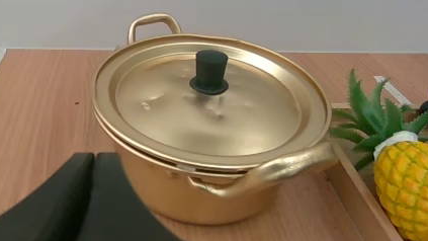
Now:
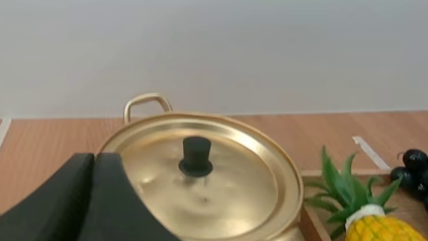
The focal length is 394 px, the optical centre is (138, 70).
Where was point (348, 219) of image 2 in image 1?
[378, 147]
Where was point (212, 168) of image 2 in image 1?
[228, 87]
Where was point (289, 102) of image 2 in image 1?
[307, 39]
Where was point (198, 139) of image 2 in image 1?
[213, 52]
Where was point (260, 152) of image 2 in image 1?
[281, 76]
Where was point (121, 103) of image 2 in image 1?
[125, 34]
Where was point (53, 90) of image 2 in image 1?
[51, 17]
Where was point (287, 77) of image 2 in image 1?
[307, 10]
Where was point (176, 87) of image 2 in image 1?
[185, 17]
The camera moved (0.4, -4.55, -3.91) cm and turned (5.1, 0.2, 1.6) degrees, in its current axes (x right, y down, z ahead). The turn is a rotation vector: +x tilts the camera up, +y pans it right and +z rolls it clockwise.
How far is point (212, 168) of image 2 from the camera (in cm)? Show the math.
Match in image 1: (228, 87)
Lens distortion: small
Corrected for the turn = (228, 87) rotated by (-5.1, -0.2, -1.6) degrees = (228, 120)
Disparity in y = 120 - 168 = -48 px
Pixels from centre = 120 - 70 = 50 px
Depth = (focal length * move down - pixels from centre * move ahead) / disparity = (394 * (-4.55) - 50 * (-3.91)) / (-48) = (-1792.7 - (-195.5)) / (-48) = -1597.2 / (-48) = 33.3 cm
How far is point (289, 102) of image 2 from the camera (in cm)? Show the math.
Match in image 1: (307, 39)
Lens distortion: small
Corrected for the turn = (307, 39) rotated by (-5.1, -0.2, -1.6) degrees = (304, 69)
Disparity in y = 69 - 102 = -33 px
Pixels from centre = 69 - 70 = -1 px
Depth = (focal length * move down - pixels from centre * move ahead) / disparity = (394 * (-4.55) - (-1) * (-3.91)) / (-33) = (-1792.7 - 3.91) / (-33) = -1796.61 / (-33) = 54.4 cm
